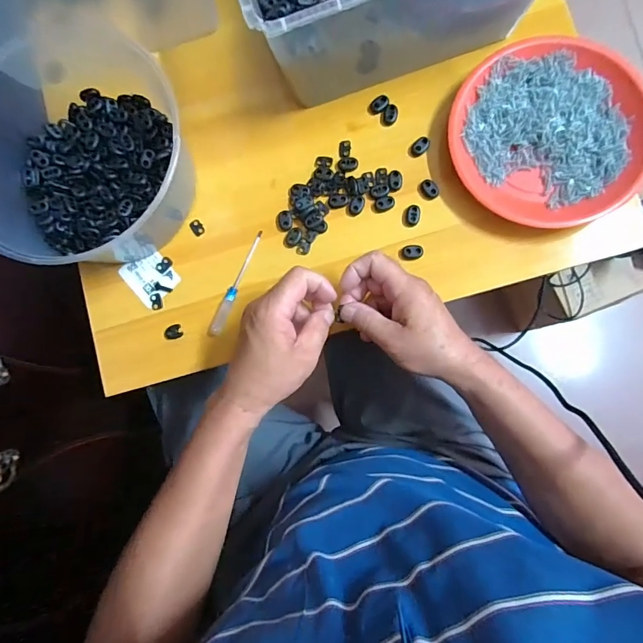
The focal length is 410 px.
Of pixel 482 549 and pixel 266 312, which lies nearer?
pixel 482 549

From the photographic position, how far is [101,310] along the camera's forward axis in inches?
18.21

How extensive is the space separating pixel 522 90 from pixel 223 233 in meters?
0.35

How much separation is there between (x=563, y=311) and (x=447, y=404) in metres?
0.38

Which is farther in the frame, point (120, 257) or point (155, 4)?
point (155, 4)

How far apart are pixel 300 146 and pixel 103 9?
0.993 ft

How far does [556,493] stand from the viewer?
13.22 inches

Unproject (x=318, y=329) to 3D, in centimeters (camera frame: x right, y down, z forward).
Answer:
(-0.3, 0.7, 37.1)

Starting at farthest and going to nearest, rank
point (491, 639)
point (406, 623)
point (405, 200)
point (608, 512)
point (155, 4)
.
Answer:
point (155, 4), point (405, 200), point (608, 512), point (406, 623), point (491, 639)

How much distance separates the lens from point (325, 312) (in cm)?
38.5

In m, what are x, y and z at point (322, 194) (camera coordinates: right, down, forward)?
(0.000, -0.139, 0.456)

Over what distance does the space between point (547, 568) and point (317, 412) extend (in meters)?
0.50

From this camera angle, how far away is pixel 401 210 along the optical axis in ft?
1.46

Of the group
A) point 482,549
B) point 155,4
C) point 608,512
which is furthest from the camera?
point 155,4

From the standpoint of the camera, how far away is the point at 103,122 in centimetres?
46.8

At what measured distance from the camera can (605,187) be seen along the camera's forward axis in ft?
1.37

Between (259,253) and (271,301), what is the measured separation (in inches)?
5.06

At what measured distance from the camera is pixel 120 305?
1.518 ft

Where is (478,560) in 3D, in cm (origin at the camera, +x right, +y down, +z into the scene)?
(9.1, 13.9, 23.9)

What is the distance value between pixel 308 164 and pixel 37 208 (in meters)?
0.31

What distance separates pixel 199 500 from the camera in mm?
335

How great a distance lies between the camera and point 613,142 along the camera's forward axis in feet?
1.39

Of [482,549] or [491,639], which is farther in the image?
[482,549]
